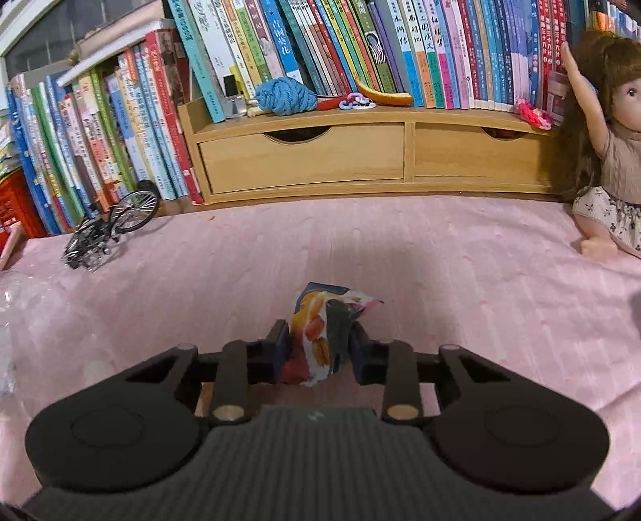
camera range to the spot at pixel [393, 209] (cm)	28.8
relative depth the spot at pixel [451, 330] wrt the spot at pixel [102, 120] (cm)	-14.8
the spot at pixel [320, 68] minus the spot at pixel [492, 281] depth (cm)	11.9
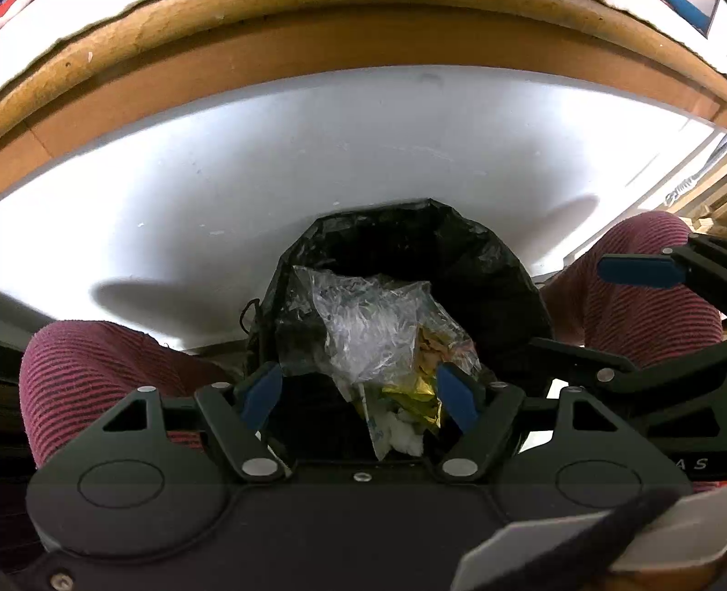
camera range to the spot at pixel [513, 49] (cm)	14.3
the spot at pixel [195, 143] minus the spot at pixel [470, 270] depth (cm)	-16.0
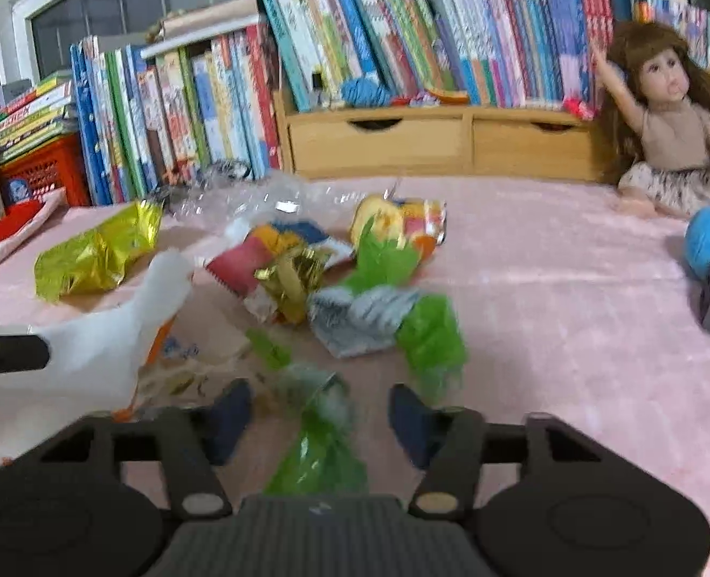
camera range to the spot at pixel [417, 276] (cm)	28.0
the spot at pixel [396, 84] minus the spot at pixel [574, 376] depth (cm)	34.6
